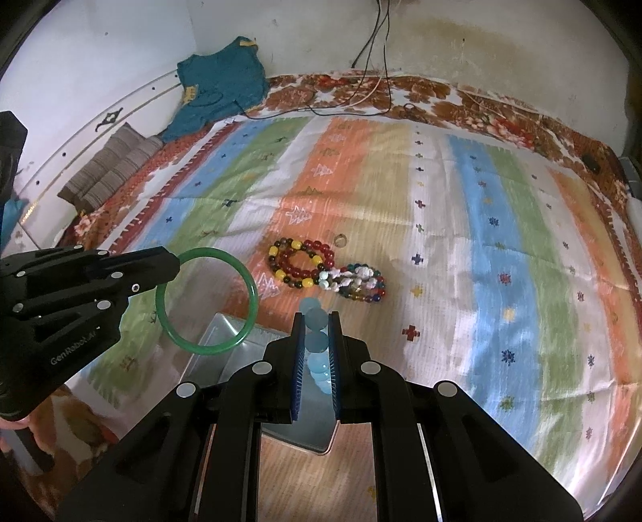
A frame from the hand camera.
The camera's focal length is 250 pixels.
The z-distance from the camera to the spot at pixel <195, 237> is 0.38 meters.
From where the picture was taken, the spot at pixel <281, 212> is about 0.39 meters away.
Taking depth into account, the spot at pixel <210, 303> and the spot at pixel <173, 282> are 0.08 meters apart.
The spot at pixel <281, 212> lies at a distance from the spot at pixel <214, 214> of about 0.12 meters.
